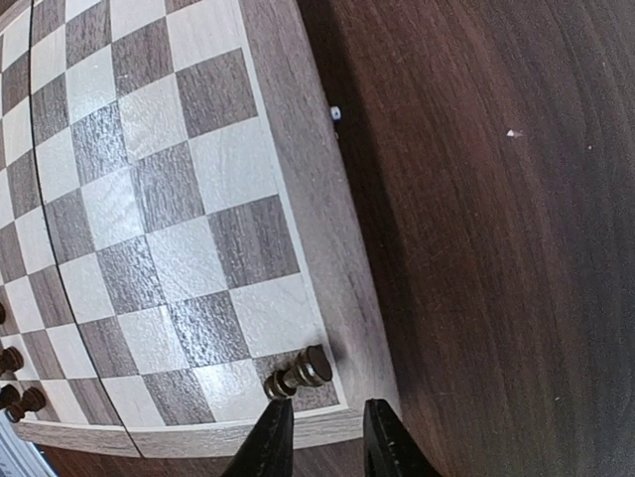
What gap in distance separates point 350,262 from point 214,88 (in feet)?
0.28

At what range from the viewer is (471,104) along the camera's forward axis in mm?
139

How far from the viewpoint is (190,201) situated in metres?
0.12

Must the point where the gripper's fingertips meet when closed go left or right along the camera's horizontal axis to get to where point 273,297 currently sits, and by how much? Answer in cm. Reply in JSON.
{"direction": "left", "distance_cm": 2.0}

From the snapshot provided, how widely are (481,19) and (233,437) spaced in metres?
0.24

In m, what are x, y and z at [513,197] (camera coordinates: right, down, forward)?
(0.092, -0.019, 0.144)

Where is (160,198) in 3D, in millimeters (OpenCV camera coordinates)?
(-65, -15, 125)

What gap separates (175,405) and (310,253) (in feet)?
0.33

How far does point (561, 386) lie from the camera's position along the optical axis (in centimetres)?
15.5

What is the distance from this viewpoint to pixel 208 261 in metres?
0.13

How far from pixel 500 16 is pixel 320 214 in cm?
14.1

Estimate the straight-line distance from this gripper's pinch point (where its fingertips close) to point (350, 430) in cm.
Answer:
5.6

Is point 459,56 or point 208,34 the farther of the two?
point 459,56

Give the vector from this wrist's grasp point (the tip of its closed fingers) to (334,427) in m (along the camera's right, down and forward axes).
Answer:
(0.004, 0.031, 0.043)

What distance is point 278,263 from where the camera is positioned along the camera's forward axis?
127 millimetres

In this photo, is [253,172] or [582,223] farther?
[582,223]

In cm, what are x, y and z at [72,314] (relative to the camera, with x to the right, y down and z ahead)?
(-12.4, 3.9, 13.3)

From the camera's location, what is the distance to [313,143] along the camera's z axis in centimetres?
12.1

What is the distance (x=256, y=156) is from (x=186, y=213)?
36 mm

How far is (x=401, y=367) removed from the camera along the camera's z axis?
0.16m

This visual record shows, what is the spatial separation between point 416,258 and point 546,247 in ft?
0.24

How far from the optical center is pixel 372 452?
7.8 cm

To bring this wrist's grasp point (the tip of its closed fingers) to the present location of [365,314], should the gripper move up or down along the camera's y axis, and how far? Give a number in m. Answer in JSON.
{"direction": "up", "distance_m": 0.024}

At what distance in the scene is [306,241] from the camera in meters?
0.12

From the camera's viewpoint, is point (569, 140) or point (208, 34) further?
point (569, 140)
